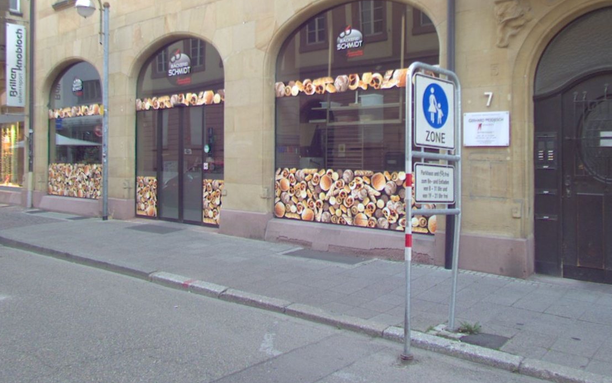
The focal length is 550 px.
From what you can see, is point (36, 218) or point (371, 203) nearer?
point (371, 203)

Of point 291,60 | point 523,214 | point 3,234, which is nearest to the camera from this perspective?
point 523,214

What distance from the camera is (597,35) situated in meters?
9.45

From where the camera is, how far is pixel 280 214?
908cm

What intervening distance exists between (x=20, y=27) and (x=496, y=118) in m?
13.3

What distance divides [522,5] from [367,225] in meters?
3.49

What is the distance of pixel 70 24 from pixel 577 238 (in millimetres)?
11832

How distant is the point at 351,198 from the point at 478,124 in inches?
471

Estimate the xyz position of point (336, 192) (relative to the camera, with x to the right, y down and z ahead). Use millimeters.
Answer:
(449, 2, 8417)

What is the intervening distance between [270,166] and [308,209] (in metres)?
0.96

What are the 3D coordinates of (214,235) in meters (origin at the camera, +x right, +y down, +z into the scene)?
(-1.60, 0.74, 9.58)

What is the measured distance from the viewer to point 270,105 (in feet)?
29.5

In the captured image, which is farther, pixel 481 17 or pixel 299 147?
pixel 299 147

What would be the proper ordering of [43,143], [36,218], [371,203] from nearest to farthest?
[371,203] < [36,218] < [43,143]

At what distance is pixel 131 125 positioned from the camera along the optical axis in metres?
11.6

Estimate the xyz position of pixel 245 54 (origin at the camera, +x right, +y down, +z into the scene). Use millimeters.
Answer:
(-1037, -2275, 9193)

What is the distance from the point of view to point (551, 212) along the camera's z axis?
6573 millimetres

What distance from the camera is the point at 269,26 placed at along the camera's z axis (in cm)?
880

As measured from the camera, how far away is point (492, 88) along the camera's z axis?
21.7ft

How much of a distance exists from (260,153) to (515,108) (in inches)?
162

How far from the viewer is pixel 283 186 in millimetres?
9040

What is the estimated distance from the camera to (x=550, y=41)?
6.40 meters

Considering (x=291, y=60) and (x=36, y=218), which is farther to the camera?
(x=36, y=218)
